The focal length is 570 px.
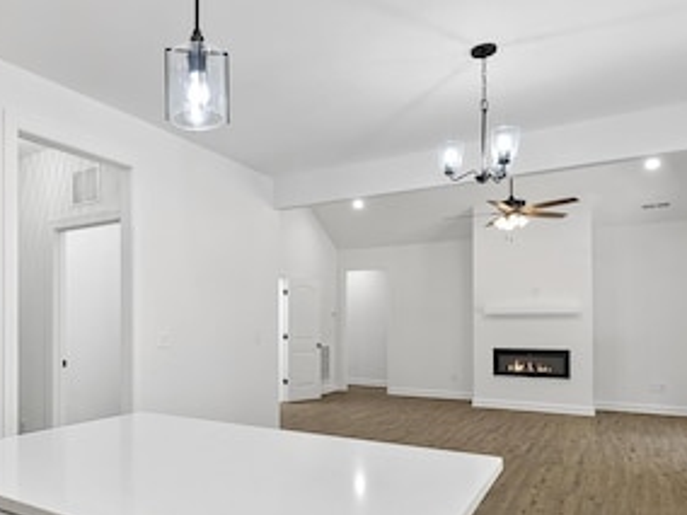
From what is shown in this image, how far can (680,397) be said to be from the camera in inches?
333

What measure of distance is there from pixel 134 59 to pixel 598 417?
743cm

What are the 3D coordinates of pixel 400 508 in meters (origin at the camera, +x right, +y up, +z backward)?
(0.10, -0.49, -1.09)

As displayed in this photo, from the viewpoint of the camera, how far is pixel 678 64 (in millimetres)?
3825

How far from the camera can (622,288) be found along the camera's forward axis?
8.89 meters

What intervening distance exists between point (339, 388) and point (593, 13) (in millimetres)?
7966

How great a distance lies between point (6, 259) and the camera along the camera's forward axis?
2828 mm

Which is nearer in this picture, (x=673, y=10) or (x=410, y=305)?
(x=673, y=10)

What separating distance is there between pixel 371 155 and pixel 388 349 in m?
5.42

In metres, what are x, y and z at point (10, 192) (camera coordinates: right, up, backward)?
(-1.83, 0.36, -2.90)

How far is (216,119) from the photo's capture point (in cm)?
192

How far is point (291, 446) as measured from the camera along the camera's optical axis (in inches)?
63.4

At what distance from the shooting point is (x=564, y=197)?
864 cm

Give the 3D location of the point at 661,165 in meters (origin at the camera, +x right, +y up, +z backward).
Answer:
(3.47, 0.96, -7.57)

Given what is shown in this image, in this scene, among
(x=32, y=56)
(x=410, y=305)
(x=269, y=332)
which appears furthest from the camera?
(x=410, y=305)

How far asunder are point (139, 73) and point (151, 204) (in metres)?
1.07

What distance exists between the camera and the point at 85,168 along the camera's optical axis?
461 centimetres

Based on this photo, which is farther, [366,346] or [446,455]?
[366,346]

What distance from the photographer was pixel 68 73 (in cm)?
325

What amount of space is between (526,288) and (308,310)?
3147mm

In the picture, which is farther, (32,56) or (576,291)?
(576,291)

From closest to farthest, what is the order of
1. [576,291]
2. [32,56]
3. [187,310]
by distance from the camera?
[32,56] < [187,310] < [576,291]

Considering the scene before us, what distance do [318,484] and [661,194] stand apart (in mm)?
8010
